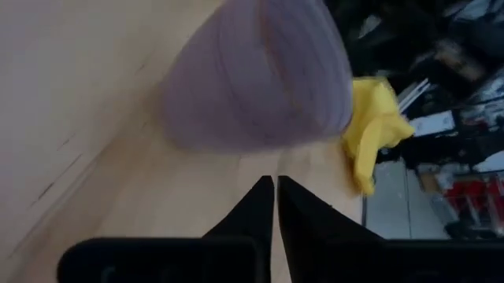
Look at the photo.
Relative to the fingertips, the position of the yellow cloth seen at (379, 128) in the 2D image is higher.
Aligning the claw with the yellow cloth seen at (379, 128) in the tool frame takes 171 millimetres right and 49 millimetres down.
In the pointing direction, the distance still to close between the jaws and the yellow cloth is 259 millimetres.
